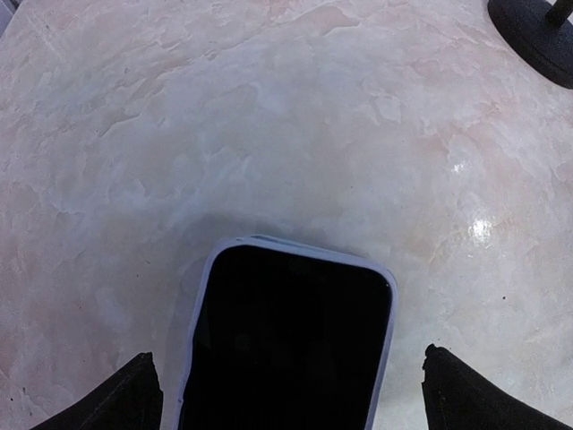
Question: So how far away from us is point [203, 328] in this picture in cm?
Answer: 12.3 cm

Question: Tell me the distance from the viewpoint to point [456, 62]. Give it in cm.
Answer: 17.1 cm

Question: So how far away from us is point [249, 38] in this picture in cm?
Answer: 17.7 cm

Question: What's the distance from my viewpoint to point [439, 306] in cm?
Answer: 13.4 cm

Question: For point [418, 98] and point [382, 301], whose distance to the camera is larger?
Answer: point [418, 98]

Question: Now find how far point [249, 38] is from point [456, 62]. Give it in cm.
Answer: 13.6 cm

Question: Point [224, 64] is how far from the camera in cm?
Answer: 17.1 cm

